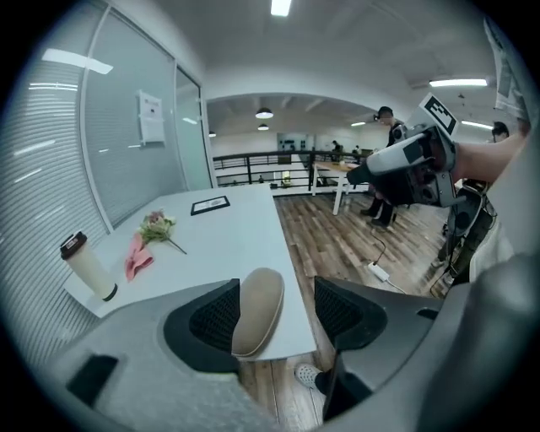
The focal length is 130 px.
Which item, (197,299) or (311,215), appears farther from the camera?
(311,215)

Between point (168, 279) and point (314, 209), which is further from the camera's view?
point (314, 209)

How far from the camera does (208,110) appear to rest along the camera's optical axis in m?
2.717

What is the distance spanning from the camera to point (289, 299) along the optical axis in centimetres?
22.5

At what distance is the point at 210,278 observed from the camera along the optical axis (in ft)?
0.886

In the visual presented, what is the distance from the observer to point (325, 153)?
263.5cm

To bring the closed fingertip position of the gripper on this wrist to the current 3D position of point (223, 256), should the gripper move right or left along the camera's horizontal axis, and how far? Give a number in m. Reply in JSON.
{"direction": "left", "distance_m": 0.149}

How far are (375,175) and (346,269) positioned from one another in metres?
1.257

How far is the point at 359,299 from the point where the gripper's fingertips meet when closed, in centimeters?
6.9

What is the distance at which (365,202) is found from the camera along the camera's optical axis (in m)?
2.352

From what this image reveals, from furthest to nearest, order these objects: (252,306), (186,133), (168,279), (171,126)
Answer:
(186,133)
(171,126)
(168,279)
(252,306)

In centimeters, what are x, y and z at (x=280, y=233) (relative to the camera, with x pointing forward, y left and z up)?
(41.9, -2.4, -5.7)

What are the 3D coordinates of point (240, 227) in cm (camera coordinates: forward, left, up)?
(46.2, 12.0, -4.1)

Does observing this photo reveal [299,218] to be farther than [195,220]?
Yes

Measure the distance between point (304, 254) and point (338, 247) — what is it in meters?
0.429

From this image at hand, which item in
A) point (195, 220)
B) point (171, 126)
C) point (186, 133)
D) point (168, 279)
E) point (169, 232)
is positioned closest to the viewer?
point (168, 279)

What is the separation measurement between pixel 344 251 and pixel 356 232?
1.498 ft

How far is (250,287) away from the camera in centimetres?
19.8

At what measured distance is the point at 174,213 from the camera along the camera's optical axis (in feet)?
1.941

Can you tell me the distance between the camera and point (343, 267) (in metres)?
1.101

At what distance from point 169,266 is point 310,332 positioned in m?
0.386

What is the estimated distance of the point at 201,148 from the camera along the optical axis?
1847 millimetres

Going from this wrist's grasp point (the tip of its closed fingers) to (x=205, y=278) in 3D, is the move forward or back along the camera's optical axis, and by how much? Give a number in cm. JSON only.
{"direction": "forward", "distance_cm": 16.0}

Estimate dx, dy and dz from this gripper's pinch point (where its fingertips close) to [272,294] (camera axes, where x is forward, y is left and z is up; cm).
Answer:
(7.9, 1.0, -7.4)

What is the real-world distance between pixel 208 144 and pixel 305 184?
2.328m

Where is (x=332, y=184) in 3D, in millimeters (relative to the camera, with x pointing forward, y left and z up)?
(3371, -1686, 909)

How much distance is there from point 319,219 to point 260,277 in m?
1.825
